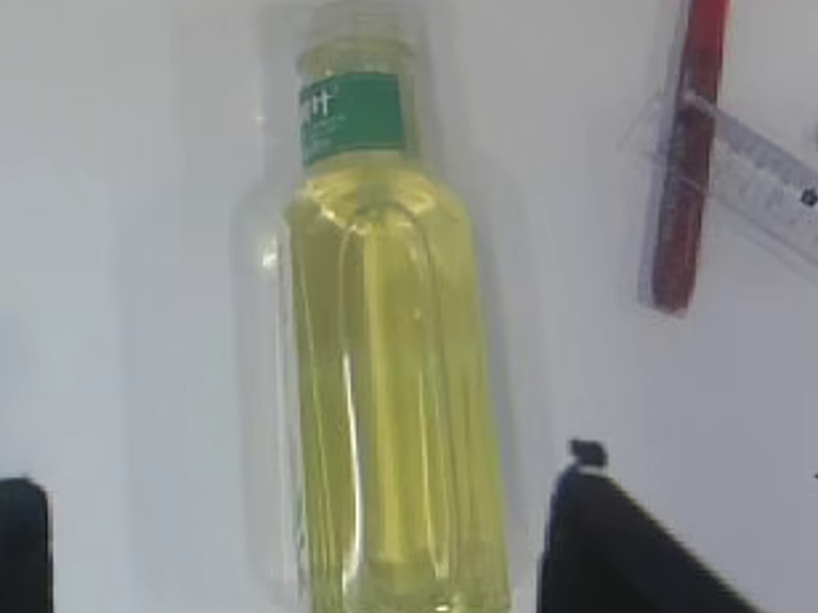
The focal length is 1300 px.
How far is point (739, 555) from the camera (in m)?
0.431
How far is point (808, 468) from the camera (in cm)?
44.0
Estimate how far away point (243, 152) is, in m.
0.469
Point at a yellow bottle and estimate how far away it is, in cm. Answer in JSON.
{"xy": [405, 529], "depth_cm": 37.5}
